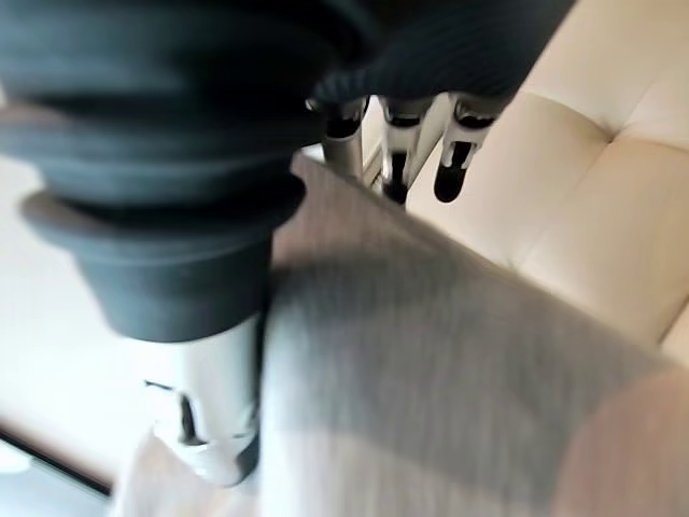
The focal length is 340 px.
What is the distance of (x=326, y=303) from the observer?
90 mm

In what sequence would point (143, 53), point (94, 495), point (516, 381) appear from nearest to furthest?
point (143, 53) < point (516, 381) < point (94, 495)

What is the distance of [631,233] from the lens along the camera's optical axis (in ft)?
1.29

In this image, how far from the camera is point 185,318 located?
64 mm

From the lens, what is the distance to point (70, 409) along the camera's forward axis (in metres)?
0.68

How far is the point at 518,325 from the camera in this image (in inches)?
3.67

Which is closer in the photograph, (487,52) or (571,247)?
(487,52)

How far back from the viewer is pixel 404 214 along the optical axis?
108 millimetres

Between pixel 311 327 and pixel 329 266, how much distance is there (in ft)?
0.06

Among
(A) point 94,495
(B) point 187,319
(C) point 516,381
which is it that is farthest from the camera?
(A) point 94,495

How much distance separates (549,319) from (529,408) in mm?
25

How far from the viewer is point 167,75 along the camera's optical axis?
4.3 centimetres

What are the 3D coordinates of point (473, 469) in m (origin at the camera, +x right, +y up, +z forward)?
(0.035, -0.047, 0.082)

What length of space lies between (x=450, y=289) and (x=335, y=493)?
6.0 cm

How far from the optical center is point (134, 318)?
0.06 metres

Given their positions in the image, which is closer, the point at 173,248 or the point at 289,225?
the point at 173,248

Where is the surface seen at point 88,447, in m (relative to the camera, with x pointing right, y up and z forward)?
(-0.500, -0.360, 0.707)

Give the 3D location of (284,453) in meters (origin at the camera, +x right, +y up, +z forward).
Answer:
(-0.010, -0.041, 0.079)

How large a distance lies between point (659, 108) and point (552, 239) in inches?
7.71

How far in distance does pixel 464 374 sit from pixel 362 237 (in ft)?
0.15

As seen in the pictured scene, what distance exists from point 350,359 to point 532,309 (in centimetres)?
5.4

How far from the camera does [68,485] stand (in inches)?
28.03

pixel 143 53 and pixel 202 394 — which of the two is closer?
pixel 143 53
